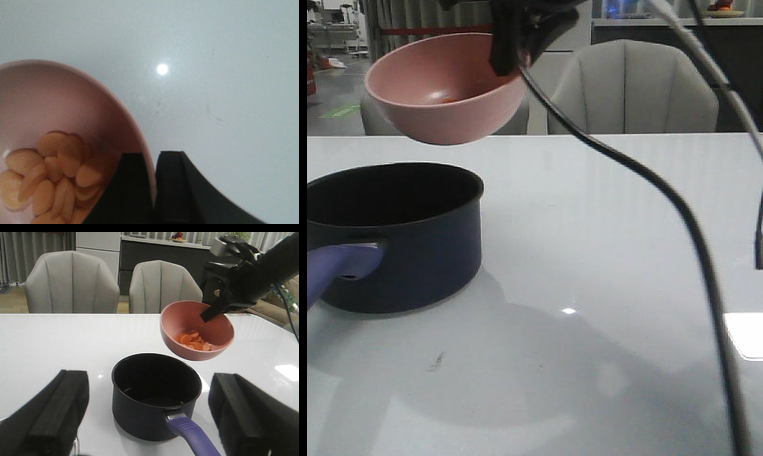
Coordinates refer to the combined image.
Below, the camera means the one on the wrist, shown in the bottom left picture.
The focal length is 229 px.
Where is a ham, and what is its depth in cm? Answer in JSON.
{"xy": [192, 341], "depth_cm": 43.8}
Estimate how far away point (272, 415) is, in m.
0.075
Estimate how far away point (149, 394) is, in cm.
51.3
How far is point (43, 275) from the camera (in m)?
1.203
